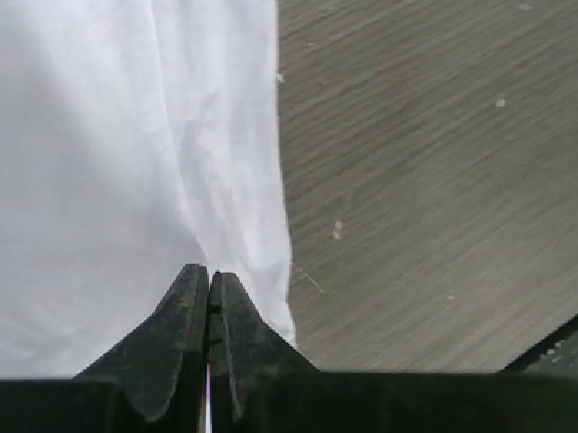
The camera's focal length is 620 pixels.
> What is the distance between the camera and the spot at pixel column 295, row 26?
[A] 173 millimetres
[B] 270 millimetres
A
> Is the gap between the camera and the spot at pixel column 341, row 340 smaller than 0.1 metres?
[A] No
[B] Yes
A
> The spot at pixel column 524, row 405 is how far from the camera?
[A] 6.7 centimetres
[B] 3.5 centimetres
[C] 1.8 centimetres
B
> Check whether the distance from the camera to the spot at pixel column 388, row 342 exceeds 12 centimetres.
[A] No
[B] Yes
B
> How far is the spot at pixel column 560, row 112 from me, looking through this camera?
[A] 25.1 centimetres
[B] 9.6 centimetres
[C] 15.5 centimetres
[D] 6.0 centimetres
A
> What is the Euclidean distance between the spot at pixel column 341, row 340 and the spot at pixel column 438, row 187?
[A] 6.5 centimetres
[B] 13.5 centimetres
A
